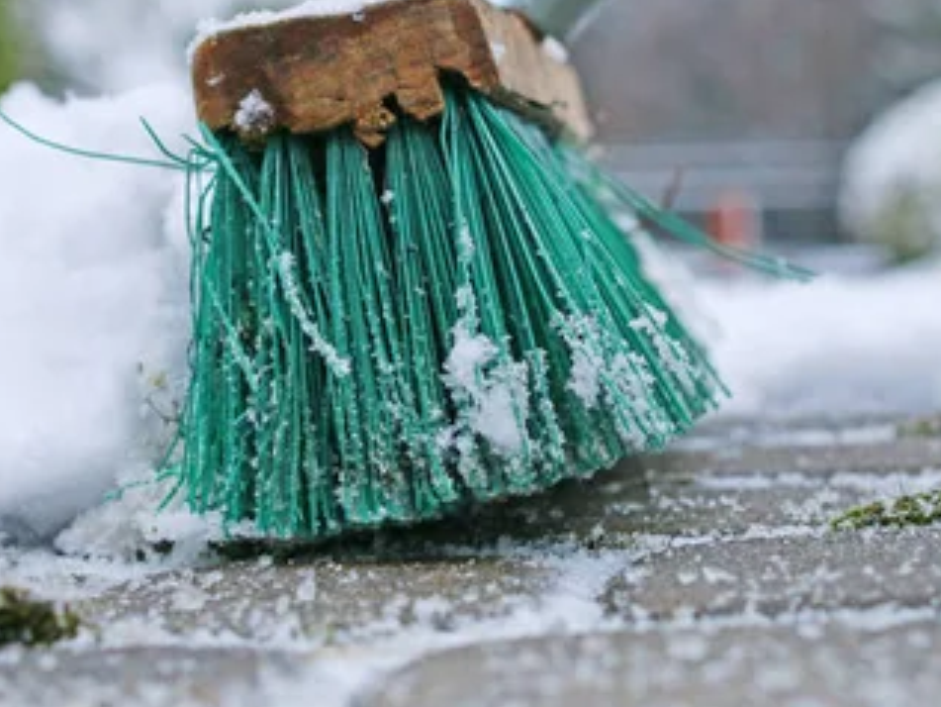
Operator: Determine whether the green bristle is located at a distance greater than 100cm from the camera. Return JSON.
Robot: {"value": false}
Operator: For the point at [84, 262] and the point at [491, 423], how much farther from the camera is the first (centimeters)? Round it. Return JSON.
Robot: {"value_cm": 12}
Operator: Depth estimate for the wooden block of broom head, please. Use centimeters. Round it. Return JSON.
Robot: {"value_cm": 78}
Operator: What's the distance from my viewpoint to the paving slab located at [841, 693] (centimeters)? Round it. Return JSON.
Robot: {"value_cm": 59}
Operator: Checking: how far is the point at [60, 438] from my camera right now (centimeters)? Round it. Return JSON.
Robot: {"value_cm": 83}
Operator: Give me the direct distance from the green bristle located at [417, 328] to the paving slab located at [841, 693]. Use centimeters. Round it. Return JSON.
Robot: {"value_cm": 23}
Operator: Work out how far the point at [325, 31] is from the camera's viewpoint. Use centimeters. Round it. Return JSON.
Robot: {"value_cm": 78}
